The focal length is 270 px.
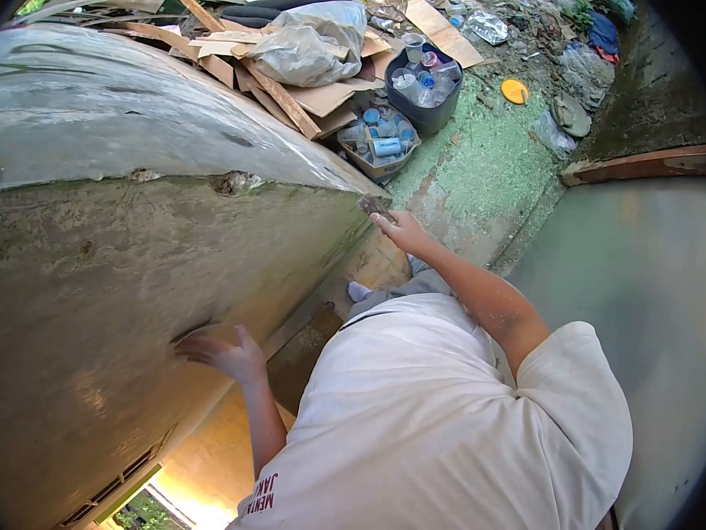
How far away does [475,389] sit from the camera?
0.214 meters

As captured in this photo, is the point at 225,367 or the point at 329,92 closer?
the point at 225,367

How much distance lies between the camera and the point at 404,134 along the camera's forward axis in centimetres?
106.9

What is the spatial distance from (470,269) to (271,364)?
116.1 centimetres

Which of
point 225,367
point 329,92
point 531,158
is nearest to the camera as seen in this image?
point 225,367

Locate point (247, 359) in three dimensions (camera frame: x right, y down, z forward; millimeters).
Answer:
(-177, 160, 414)

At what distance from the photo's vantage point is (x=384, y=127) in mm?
1082

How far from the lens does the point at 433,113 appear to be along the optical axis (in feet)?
3.269

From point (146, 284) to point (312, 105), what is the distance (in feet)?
2.926

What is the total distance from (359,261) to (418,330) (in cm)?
108.2

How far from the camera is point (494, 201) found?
1.185 meters

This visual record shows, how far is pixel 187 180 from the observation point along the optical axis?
154 mm

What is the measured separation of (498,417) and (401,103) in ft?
3.889

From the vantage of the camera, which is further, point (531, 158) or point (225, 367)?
point (531, 158)

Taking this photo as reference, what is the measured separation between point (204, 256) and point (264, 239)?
0.114 m

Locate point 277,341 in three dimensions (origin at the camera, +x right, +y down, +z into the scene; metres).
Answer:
(-0.588, 0.601, 2.023)

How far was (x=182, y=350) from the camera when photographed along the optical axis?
0.354 m

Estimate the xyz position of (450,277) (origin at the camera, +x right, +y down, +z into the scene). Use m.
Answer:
(0.168, 0.020, 0.445)

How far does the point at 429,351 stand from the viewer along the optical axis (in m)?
0.309

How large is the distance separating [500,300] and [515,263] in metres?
1.006

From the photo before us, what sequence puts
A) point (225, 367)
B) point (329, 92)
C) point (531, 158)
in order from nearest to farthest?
point (225, 367) < point (329, 92) < point (531, 158)

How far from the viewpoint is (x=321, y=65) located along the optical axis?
771 mm
